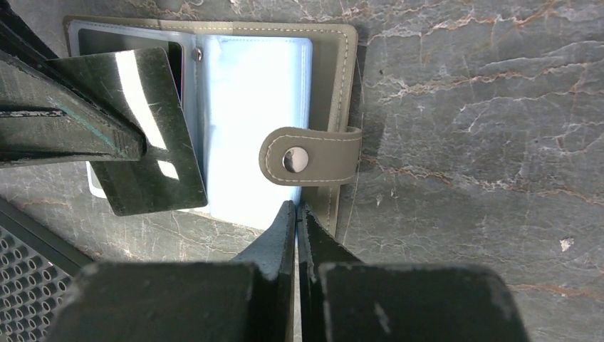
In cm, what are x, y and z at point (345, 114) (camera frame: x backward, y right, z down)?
(-13.4, 1.9, -2.5)

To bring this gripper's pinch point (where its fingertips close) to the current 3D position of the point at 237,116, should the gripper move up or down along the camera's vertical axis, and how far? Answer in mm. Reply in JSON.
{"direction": "up", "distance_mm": 44}

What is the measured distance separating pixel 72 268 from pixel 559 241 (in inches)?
11.57

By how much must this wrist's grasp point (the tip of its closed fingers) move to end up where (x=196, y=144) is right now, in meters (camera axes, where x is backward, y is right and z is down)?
(-0.014, -0.053, -0.031)

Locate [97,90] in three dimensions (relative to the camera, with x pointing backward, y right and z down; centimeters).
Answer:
(-14.1, -9.4, -3.8)

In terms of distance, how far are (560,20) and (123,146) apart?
0.183m

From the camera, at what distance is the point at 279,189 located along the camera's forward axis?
152 mm

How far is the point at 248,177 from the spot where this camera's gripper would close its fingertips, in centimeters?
3.0

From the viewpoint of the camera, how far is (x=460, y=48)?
11.5 cm

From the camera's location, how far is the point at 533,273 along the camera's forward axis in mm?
126

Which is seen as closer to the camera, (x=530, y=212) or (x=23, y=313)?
(x=530, y=212)

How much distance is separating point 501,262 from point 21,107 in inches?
8.47

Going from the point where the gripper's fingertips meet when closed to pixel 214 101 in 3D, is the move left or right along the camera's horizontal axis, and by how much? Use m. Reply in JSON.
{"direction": "left", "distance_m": 0.041}

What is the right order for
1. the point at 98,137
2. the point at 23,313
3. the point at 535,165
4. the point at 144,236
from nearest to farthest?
the point at 535,165 < the point at 98,137 < the point at 144,236 < the point at 23,313

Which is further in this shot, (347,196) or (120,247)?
(120,247)

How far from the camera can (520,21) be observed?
0.349 feet

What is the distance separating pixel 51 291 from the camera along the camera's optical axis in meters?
0.230

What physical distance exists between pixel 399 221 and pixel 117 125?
13.9cm

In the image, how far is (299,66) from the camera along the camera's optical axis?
0.133 meters

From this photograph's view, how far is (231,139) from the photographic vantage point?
156 mm

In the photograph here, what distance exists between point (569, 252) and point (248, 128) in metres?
0.144

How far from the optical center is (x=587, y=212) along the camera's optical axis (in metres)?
0.114

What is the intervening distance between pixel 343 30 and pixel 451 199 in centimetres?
8.3

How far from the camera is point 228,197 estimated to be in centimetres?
16.8

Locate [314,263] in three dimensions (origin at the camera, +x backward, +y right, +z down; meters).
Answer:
(-0.076, 0.003, 0.023)

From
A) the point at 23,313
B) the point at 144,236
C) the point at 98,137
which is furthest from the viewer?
the point at 23,313

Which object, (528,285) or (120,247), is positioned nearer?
(528,285)
